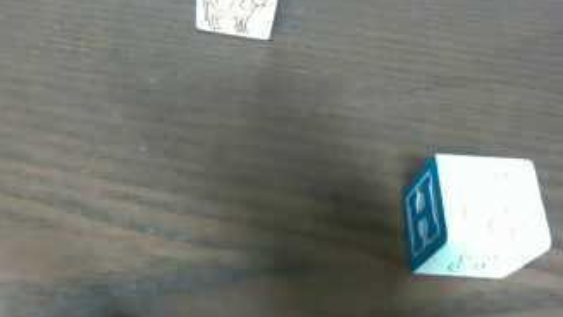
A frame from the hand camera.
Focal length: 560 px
> Tell me the distance between point (431, 292) and point (491, 209). I need it in centimeters.
Estimated: 3.7 cm.
> Hey, which is nearer the camera, point (439, 87) or point (491, 209)?
Point (491, 209) sits closer.
> what depth is point (355, 217) at
I need it in centimeters.
20.2 cm from the camera.
> Could you tell me how far apart point (532, 212) and point (439, 87) really are in centimeters?
approx 7.5 cm
